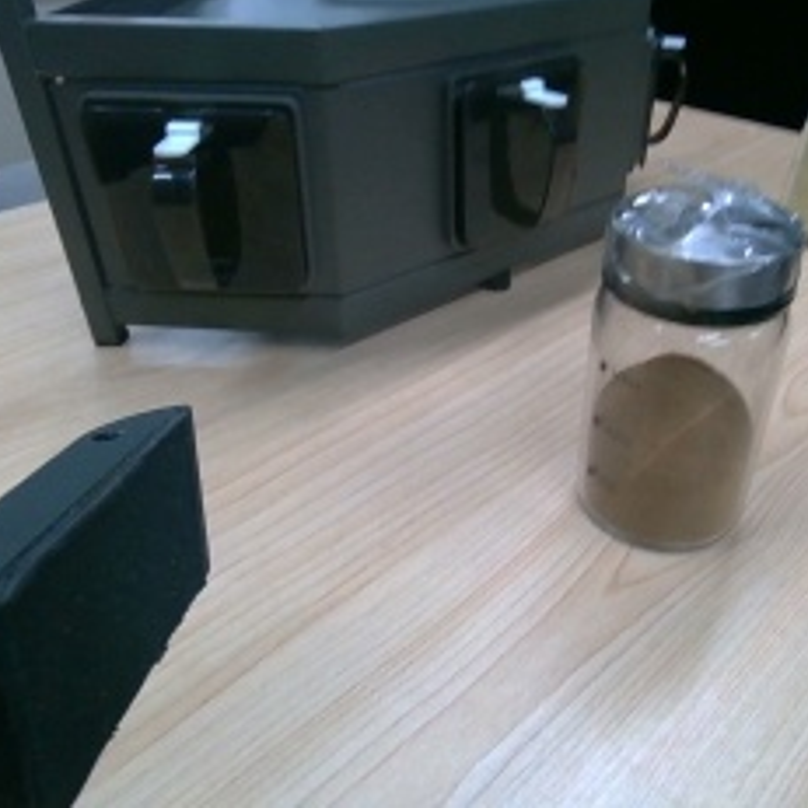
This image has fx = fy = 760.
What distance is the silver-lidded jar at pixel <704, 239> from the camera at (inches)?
Approximately 9.0 in.
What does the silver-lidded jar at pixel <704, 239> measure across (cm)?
Looks like 6.0 cm.
